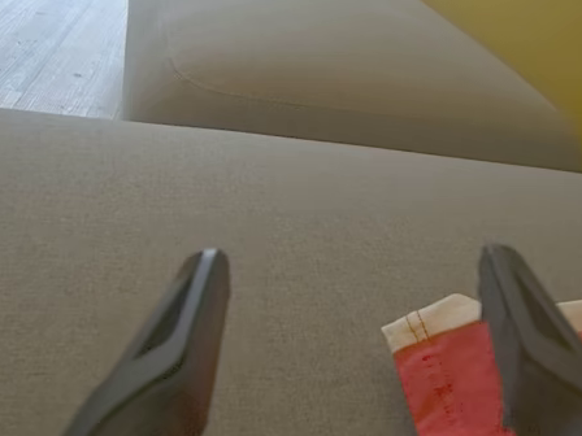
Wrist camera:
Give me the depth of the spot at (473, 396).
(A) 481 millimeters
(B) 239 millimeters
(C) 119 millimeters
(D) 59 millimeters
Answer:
B
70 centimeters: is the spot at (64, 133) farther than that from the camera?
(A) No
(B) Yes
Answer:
A
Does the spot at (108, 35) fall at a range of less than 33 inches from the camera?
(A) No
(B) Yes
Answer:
A
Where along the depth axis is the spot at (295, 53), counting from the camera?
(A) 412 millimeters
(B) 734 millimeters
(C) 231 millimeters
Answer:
B
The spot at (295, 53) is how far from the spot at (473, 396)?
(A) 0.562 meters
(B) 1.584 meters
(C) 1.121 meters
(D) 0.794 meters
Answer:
A
